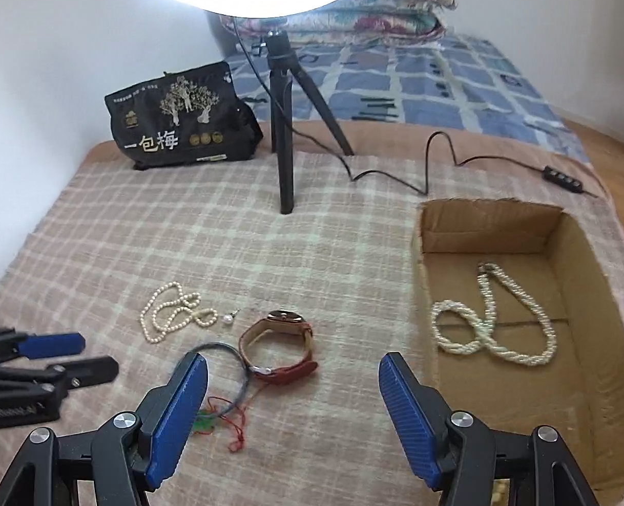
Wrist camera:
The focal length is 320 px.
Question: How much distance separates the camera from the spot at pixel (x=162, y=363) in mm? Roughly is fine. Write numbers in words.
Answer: Two hundred forty-eight millimetres.

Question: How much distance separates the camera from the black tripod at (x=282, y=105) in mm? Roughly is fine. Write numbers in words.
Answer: Three hundred four millimetres.

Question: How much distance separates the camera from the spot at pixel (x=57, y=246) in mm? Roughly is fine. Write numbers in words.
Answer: Three hundred seventy-four millimetres.

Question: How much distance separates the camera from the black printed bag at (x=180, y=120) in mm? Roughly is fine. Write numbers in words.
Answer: Three hundred ninety-four millimetres.

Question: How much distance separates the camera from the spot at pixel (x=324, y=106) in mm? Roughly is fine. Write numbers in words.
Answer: Three hundred forty-five millimetres.

